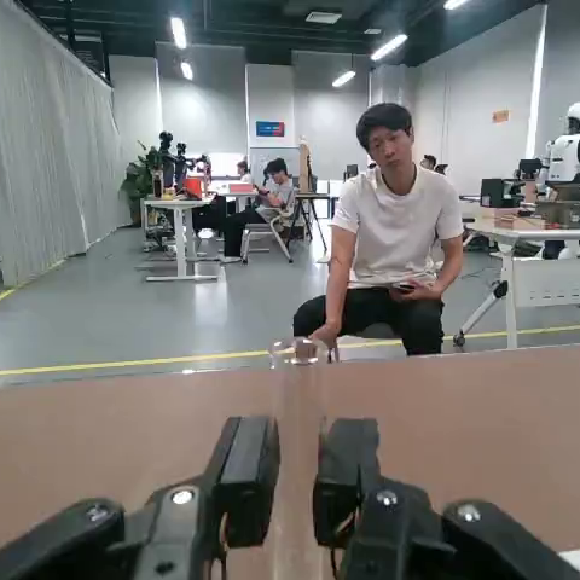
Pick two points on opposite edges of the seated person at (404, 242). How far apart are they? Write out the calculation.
True size ~ 47.8 cm
Edge pixels: (331, 225), (463, 256)
Size in pixels = sqrt((463 - 331)**2 + (256 - 225)**2) = 136 px
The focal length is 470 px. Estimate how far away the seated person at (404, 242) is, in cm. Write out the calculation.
Depth = focal length * true size / size in pixels = 470 * 47.8 / 136 = 165.2 cm
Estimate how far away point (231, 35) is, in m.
6.241
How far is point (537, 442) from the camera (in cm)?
47.0
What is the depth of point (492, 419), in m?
0.511
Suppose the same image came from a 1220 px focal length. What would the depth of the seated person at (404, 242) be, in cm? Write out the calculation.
Depth = focal length * true size / size in pixels = 1220 * 47.8 / 136 = 428.8 cm
